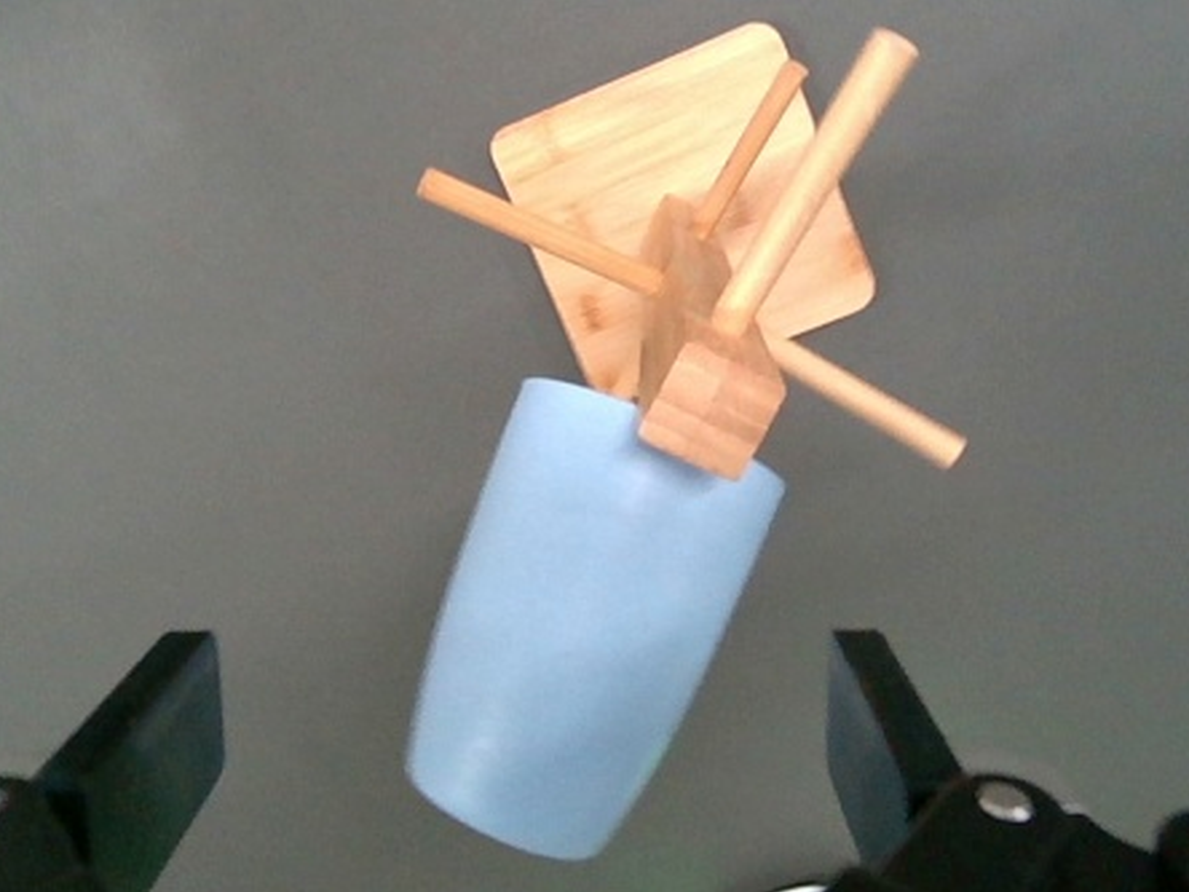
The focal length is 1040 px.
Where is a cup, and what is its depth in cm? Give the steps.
Position in the image: (609, 553)
Edges: (452, 576), (700, 678)
Size in the image = √((700 - 452)² + (678 - 576)²) = 268 px
Physical size ≈ 6.6 cm
Depth = focal length · physical size / size in the image = 1040 · 6.6 / 268 = 25.6 cm
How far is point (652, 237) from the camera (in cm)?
51.7
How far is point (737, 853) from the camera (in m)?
0.633
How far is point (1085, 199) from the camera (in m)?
0.544
